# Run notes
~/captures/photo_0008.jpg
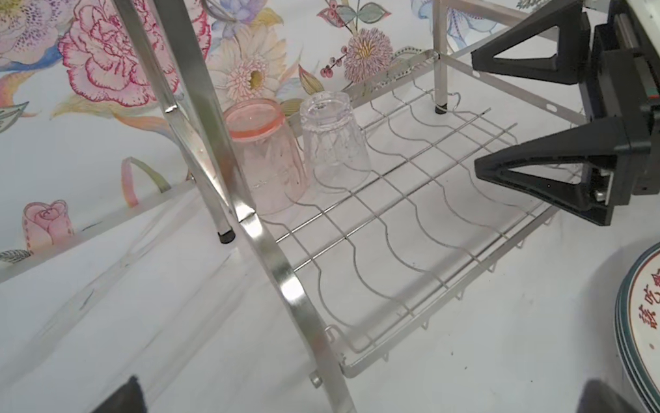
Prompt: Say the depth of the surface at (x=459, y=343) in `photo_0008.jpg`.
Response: 34.9 cm

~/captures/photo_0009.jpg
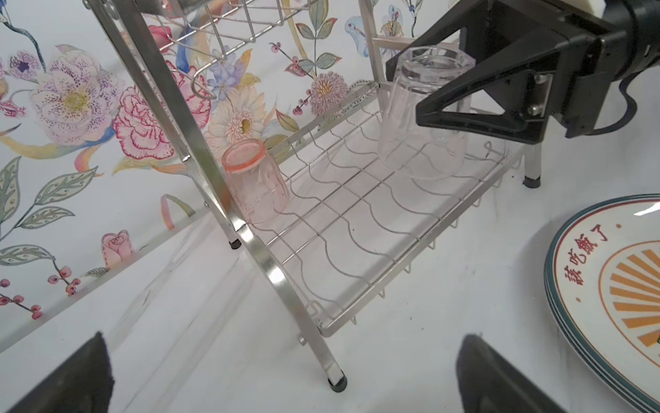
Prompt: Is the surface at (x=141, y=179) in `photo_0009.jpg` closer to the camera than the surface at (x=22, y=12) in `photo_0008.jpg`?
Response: nope

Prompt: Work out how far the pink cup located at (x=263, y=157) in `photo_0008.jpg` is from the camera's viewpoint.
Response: 38.2 cm

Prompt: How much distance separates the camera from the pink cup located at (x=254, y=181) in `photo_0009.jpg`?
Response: 41.1 cm

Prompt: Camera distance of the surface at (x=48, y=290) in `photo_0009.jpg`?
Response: 51.6 cm

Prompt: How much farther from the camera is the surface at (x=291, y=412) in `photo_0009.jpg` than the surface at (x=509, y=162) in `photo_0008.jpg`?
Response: 9.9 cm

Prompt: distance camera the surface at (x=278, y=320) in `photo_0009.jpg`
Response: 40.8 cm

